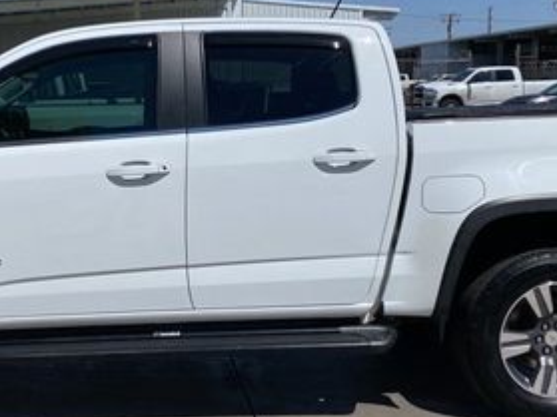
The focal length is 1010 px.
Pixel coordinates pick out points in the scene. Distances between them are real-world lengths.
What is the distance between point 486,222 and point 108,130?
6.00 feet

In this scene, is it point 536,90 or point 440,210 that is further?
point 536,90

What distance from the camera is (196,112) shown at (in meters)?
4.78

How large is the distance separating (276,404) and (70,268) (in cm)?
143

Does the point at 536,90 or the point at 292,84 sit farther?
the point at 536,90

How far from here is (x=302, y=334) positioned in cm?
485

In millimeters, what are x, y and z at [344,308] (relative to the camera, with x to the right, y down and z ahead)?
(312, 477, 4933)

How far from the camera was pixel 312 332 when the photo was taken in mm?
4868

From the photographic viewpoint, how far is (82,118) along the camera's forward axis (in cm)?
475

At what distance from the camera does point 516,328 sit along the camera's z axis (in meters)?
5.15

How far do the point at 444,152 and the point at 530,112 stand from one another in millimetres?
499

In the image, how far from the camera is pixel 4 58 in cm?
473

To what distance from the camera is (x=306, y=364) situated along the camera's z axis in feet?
20.4

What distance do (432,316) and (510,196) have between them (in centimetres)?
69

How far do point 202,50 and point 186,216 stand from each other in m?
0.82

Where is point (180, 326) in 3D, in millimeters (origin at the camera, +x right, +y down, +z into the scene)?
(-471, 565, 4871)

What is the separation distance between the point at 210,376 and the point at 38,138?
1928mm

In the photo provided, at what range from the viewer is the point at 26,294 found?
4674 millimetres

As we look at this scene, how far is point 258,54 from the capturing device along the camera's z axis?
492cm

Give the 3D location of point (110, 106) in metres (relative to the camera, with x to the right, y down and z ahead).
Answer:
(-0.80, -0.49, 4.78)
